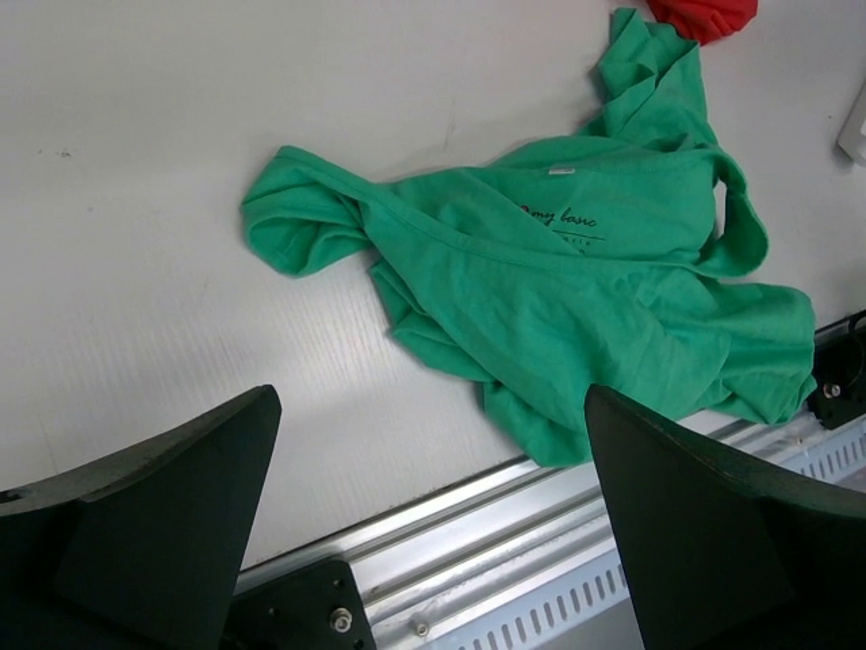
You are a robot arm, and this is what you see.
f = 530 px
Q1. Would you need to slide right to line up with the red garment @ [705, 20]?
Options: No | Yes
A1. Yes

Q2. How much space is there between your fingertips and the teal cloth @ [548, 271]?
Options: 18 cm | 33 cm
A2. 18 cm

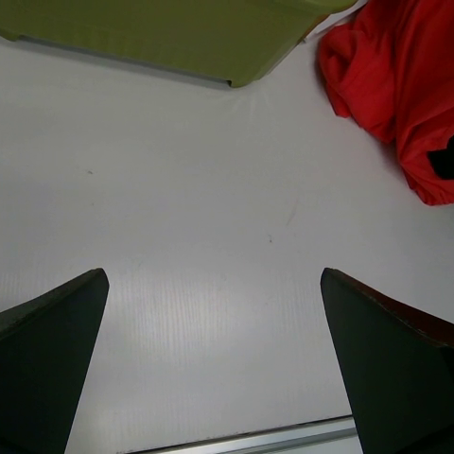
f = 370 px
Q3. Would you need to slide right to line up with the green bin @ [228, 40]?
Options: Yes | No
A3. Yes

